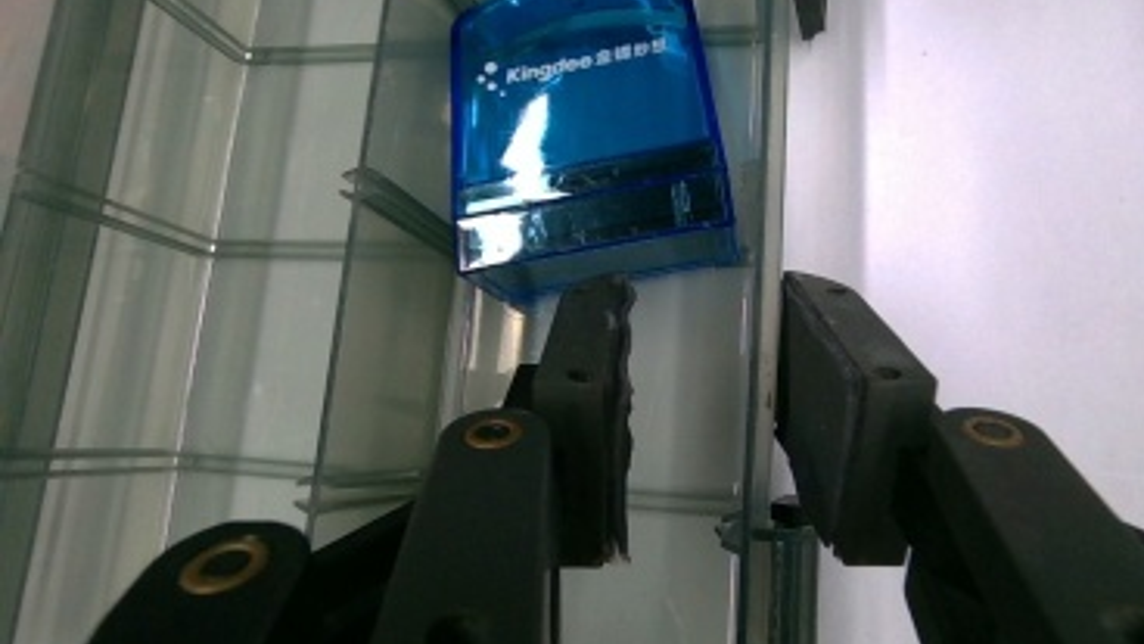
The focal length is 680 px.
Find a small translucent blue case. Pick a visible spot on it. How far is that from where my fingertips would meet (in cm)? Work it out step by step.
Where the fingertips would meet: pixel (719, 341), depth ~ 11.2 cm
Small translucent blue case: pixel (592, 194), depth ~ 11.8 cm
Ahead = object depth - fingertip depth = 11.8 - 11.2 = 0.6 cm
Right of the fingertips ~ -2.2 cm
Down from the fingertips ~ -2.6 cm
Total distance = sqrt(ahead**2 + right**2 + down**2) = sqrt(0.6**2 + (-2.2)**2 + (-2.6)**2) = 3.5 cm
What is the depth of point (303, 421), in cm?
14.6
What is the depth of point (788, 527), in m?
0.09
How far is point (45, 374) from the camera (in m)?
0.12
